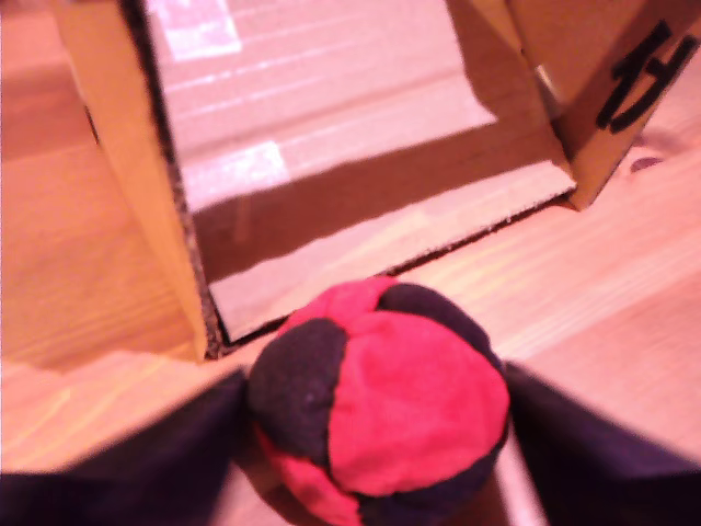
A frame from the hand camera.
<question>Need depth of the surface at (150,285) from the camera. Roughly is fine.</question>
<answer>15 cm.</answer>
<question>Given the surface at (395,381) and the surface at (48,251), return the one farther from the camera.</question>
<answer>The surface at (48,251).</answer>
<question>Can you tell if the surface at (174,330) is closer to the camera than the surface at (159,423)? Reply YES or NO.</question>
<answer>NO.</answer>
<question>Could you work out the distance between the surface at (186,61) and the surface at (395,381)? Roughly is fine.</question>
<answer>11 cm.</answer>
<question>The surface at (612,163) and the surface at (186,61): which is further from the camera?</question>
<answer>The surface at (612,163).</answer>
